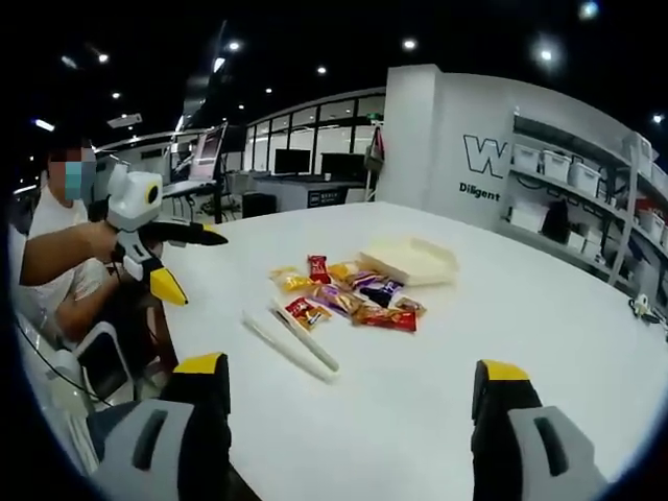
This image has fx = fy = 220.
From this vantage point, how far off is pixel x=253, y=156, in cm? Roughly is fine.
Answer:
511cm
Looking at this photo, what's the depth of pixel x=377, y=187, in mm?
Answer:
2762mm
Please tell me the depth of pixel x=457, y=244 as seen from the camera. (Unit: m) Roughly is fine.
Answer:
0.65m
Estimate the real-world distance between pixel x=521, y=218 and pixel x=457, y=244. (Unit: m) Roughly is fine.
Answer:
1.64m
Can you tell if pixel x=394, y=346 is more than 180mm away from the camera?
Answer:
yes
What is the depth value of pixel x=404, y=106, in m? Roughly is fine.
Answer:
2.19m
